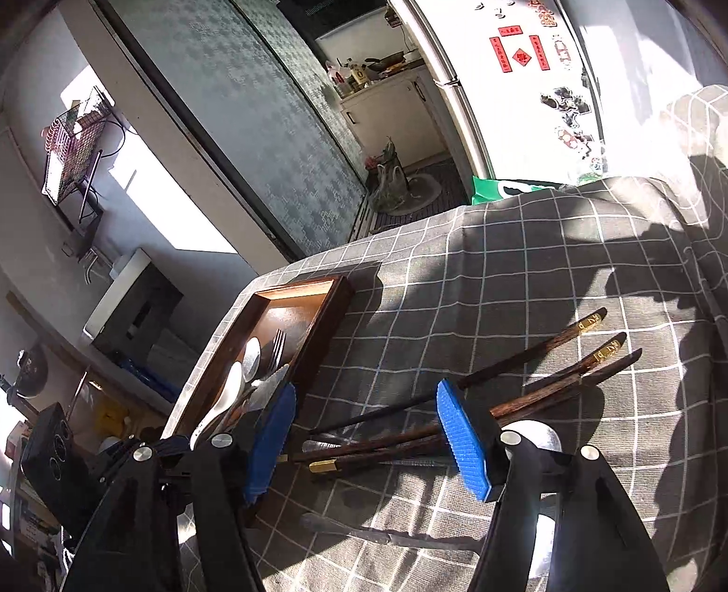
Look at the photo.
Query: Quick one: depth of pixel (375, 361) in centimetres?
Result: Maybe 24.4 centimetres.
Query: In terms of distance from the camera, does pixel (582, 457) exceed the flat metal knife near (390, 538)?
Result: No
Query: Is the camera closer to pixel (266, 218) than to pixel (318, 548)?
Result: No
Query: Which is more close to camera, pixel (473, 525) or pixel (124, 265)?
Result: Pixel (473, 525), I think.
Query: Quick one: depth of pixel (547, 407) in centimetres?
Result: It's 14.3 centimetres away.
